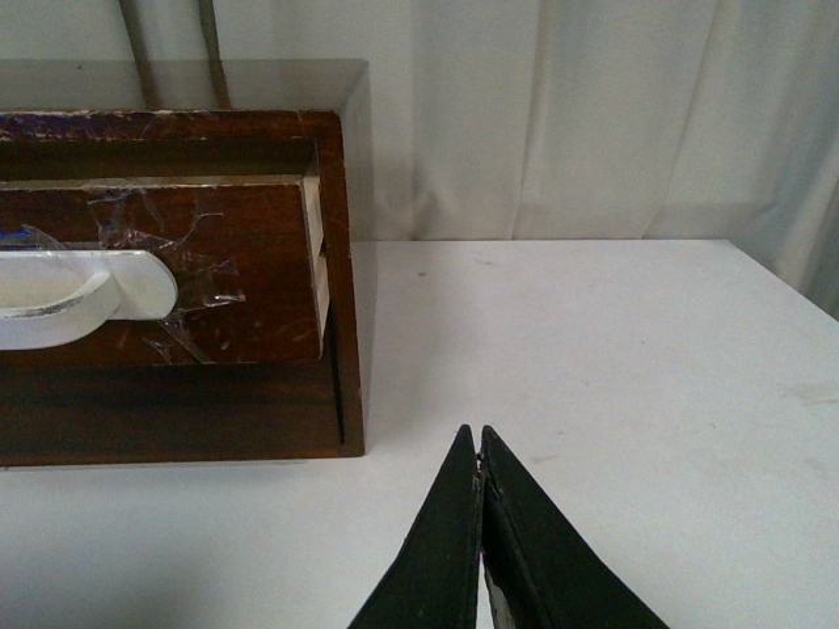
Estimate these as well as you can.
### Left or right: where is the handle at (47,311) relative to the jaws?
left

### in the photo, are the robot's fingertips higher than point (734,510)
yes

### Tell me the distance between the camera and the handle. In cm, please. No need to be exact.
17

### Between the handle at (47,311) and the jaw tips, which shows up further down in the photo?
the jaw tips

